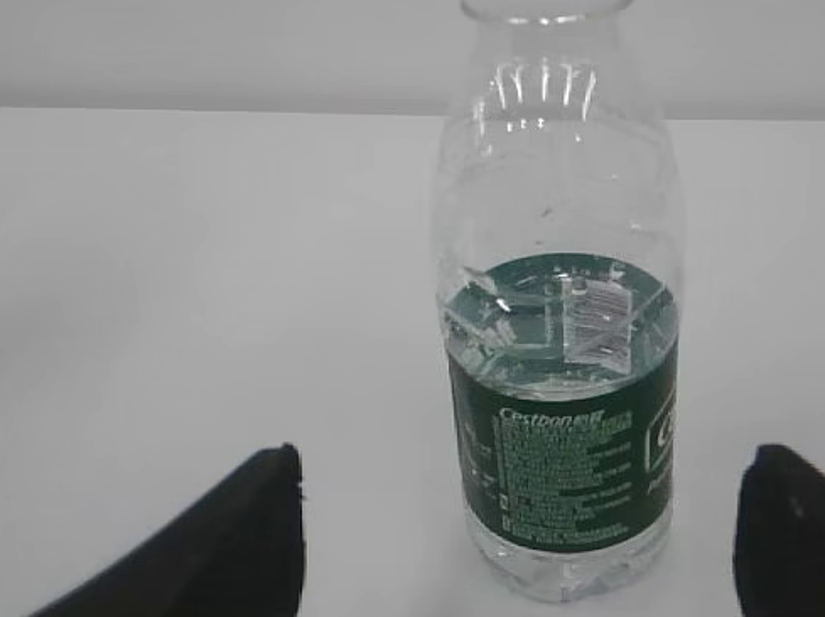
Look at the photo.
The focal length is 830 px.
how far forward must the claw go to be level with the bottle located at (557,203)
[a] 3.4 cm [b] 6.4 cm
b
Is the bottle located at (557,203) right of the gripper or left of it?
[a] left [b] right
b
